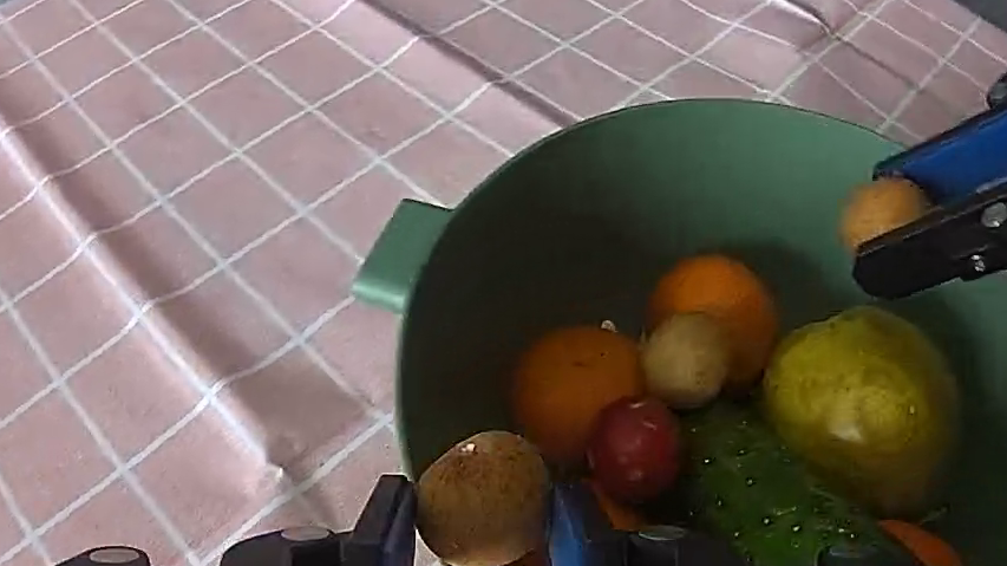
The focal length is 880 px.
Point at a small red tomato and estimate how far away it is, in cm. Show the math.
Pixel: (635, 450)
Edge pixels: (635, 398), (635, 503)
Span in pixels = 503 - 398 = 105 px
Real span ≈ 2.7 cm
Depth = focal length · real span / span in pixels = 880 · 2.7 / 105 = 22.6 cm
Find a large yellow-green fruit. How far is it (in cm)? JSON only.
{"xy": [857, 392], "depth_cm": 22.3}
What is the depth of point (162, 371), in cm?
28.4
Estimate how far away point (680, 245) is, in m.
0.282
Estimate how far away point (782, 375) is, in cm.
24.4
